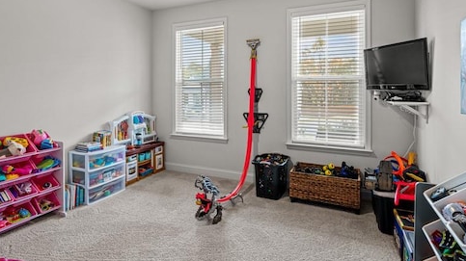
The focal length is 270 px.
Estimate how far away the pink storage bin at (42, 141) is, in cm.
283.5
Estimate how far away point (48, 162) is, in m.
2.850
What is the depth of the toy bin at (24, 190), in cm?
263.9
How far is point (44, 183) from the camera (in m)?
2.881
